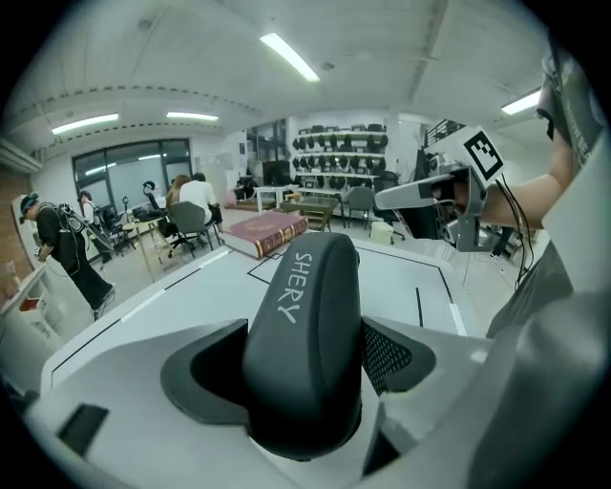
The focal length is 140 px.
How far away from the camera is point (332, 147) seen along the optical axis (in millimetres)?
2646

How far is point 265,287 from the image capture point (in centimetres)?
24.6

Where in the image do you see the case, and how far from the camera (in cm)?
(306,325), 6.3 cm

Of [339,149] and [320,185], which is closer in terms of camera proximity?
[339,149]

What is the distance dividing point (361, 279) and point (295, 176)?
3467 millimetres

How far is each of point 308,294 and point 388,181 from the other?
110.68 inches

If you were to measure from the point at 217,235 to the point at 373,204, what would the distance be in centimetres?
257.7

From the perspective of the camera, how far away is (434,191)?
0.444ft

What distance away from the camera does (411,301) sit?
0.676 ft

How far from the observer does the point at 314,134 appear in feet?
8.58

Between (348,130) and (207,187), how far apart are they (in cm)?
284.4

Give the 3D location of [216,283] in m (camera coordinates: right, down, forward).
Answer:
(-0.173, 0.074, 0.250)

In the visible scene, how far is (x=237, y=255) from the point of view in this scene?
339 millimetres

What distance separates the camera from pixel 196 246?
2020 millimetres

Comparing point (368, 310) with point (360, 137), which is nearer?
point (368, 310)

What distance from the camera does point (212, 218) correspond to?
1.88 meters

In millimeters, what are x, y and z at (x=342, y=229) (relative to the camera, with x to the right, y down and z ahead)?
(708, -299, 2678)

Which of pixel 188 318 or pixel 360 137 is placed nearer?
pixel 188 318
